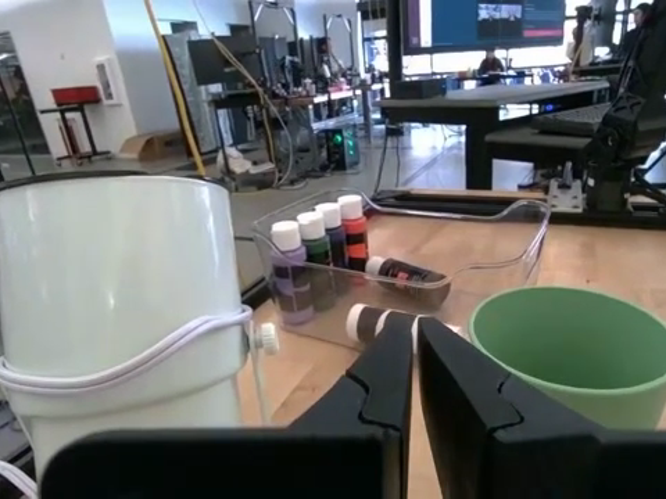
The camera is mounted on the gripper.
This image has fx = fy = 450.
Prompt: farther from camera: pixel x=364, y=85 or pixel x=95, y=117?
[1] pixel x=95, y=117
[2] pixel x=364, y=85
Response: 1

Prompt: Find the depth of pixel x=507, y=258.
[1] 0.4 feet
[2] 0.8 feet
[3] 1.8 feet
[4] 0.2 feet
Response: 3

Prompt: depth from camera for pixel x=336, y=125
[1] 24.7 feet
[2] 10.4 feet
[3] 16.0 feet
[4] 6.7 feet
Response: 3

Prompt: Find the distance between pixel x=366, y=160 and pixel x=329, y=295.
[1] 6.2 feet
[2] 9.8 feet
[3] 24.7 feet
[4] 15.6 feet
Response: 4

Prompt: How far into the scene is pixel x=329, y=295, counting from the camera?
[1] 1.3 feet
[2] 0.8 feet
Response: 1

